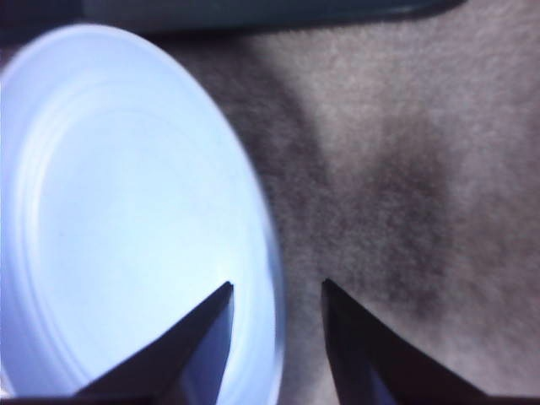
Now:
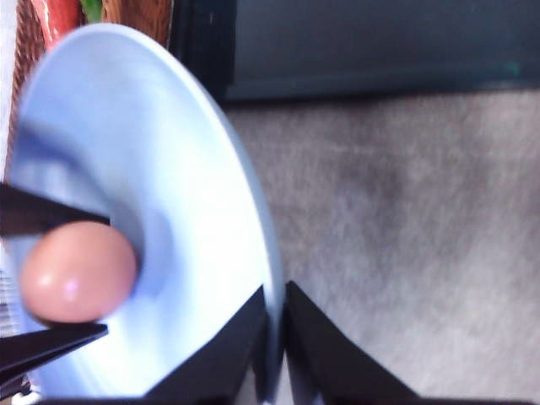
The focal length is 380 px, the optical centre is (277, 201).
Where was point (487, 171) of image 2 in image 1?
[363, 132]
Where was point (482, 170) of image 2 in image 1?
[357, 131]
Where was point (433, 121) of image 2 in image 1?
[298, 65]
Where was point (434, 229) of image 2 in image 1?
[306, 208]
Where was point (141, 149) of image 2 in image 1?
out of view
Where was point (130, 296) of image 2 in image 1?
out of view
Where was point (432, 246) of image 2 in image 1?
[305, 231]
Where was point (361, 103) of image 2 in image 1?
[211, 42]
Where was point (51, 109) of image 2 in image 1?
out of view
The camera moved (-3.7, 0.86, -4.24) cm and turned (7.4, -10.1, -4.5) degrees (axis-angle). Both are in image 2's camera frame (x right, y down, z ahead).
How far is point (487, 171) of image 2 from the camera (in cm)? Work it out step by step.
Match in image 1: (363, 132)
Lens distortion: small
Corrected for the turn = (363, 132) rotated by (-7.4, 10.1, 4.5) degrees = (439, 189)
Disparity in x = 439 − 487 = -48 px
Pixels from centre = 439 − 277 = 162 px
Depth = (focal length × move right − pixels from centre × move ahead) / disparity = (380 × (-3.7) − 162 × (-4.24)) / (-48) = (-1406 − (-686.88)) / (-48) = -719.12 / (-48) = 15.0 cm
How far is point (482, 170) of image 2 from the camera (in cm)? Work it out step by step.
Match in image 1: (357, 131)
Lens distortion: small
Corrected for the turn = (357, 131) rotated by (-7.4, 10.1, 4.5) degrees = (432, 188)
Disparity in x = 432 − 482 = -50 px
Pixels from centre = 432 − 277 = 155 px
Depth = (focal length × move right − pixels from centre × move ahead) / disparity = (380 × (-3.7) − 155 × (-4.24)) / (-50) = (-1406 − (-657.2)) / (-50) = -748.8 / (-50) = 15.0 cm
